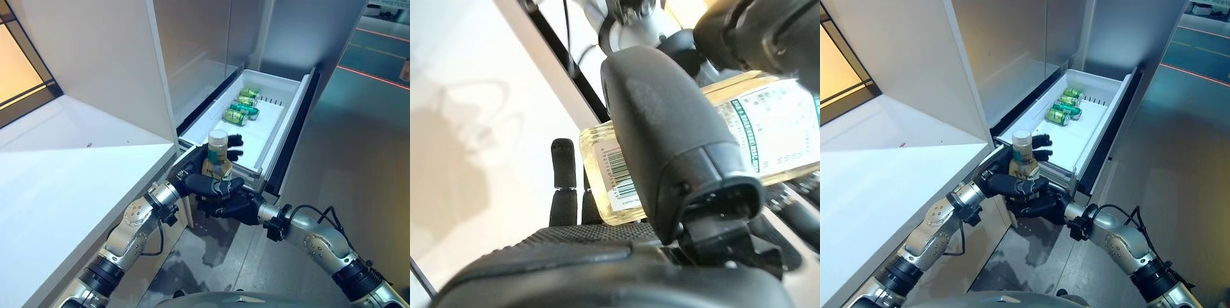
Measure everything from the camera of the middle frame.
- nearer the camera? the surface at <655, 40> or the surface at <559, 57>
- the surface at <655, 40>
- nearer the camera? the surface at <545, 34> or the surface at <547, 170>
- the surface at <545, 34>
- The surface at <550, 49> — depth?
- 34 cm
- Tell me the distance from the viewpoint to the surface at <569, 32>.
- 31 cm
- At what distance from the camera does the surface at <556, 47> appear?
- 33 cm
